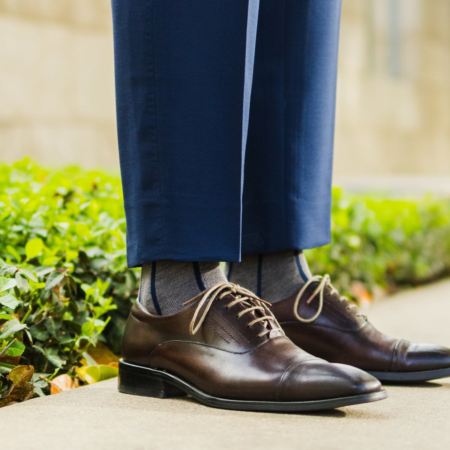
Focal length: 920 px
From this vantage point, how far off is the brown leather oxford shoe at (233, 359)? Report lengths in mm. Roughly 981 millimetres from the viewpoint.
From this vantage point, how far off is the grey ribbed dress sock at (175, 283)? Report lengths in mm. Roughly 1042 millimetres from the viewpoint.
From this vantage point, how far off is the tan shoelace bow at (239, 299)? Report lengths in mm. Roughly 1019 millimetres from the viewpoint.
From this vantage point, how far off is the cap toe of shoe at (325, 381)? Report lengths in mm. Roughly 926 millimetres from the viewpoint.
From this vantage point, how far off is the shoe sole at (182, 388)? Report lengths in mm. Roughly 1008 millimetres from the viewpoint.
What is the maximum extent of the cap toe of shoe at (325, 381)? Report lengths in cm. I'd guess 9.8 centimetres.
